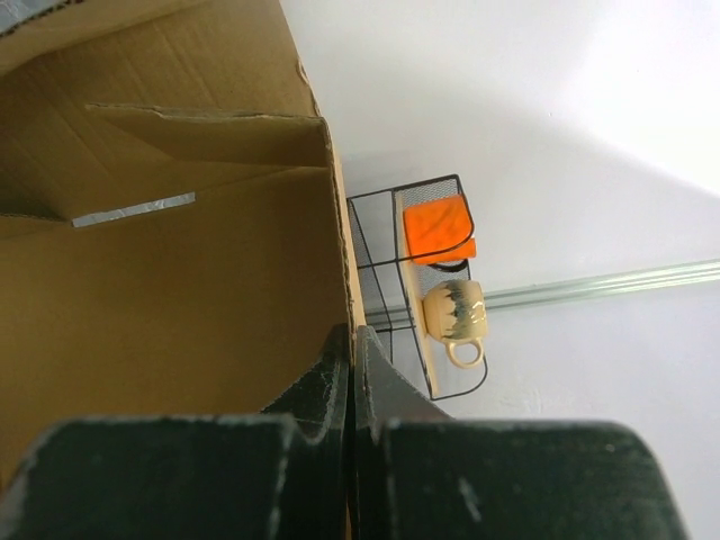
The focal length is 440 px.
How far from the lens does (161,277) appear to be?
0.190 meters

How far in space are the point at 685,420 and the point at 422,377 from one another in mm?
390

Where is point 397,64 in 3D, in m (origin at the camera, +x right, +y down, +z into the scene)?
(0.053, -0.275, 0.583)

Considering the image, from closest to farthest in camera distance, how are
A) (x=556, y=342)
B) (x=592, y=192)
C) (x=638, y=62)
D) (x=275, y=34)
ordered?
(x=275, y=34), (x=638, y=62), (x=592, y=192), (x=556, y=342)

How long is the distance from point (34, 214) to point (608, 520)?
0.236 m

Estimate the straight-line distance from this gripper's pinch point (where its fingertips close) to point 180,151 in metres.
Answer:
0.103

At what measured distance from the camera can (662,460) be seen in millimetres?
604

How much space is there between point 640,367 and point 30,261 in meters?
0.805

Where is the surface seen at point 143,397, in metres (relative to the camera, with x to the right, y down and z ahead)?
(-0.085, 0.050, 0.173)

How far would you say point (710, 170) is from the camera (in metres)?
0.658

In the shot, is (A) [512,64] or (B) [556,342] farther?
(B) [556,342]

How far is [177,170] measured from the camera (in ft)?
0.616

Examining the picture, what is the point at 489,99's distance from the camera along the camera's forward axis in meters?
0.608

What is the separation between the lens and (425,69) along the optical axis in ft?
1.921

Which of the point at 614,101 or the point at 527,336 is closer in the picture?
the point at 614,101

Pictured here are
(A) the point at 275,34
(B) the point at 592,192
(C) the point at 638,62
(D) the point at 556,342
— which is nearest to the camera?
(A) the point at 275,34

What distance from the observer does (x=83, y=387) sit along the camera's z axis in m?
0.179

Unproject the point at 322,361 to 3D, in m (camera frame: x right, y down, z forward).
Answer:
(-0.009, 0.022, 0.106)

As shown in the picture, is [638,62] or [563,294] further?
[563,294]

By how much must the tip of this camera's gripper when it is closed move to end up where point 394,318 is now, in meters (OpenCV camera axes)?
(0.072, 0.071, 0.704)

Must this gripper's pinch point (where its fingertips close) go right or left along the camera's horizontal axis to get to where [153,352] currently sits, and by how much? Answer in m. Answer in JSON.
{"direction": "left", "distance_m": 0.082}

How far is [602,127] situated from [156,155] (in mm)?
641

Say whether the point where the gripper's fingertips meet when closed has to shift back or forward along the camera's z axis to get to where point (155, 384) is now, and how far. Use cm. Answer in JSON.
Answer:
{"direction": "forward", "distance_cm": 2.5}

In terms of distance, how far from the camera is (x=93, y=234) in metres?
0.198

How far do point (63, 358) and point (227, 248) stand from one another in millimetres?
85

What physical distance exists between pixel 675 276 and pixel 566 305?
19.0 cm

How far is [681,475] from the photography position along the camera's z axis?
1.929 feet
